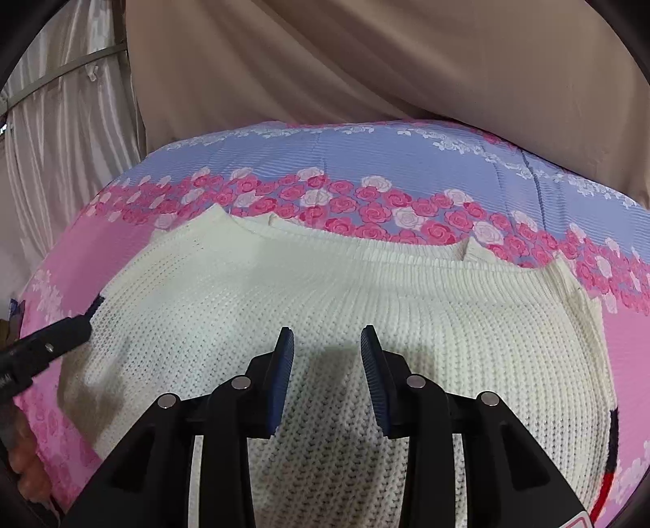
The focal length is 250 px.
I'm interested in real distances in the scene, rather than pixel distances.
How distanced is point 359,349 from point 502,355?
8.8cm

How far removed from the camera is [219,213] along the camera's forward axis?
0.235m

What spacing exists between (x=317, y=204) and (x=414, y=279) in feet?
0.481

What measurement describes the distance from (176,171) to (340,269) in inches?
15.97

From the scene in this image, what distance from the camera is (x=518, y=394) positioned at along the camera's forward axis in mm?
95

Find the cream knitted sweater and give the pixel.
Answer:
[325,293]

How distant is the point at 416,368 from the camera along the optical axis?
4.76 inches

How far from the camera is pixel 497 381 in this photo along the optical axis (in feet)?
0.343

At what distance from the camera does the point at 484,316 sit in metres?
0.141

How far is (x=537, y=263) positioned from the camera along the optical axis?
0.189 meters

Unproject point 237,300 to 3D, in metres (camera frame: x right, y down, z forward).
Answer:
(-0.061, 0.019, 0.161)

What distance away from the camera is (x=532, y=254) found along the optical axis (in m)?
0.198

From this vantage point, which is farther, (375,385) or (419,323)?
(419,323)

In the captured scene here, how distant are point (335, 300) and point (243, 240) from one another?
111 mm

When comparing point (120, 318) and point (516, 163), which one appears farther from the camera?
point (516, 163)

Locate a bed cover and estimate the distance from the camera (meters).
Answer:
[406, 162], 0.309 meters

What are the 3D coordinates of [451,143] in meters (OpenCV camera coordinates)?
(0.197, -0.205, 0.321)

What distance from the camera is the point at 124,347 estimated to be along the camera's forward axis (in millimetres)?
136

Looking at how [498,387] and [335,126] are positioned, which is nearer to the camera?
[498,387]
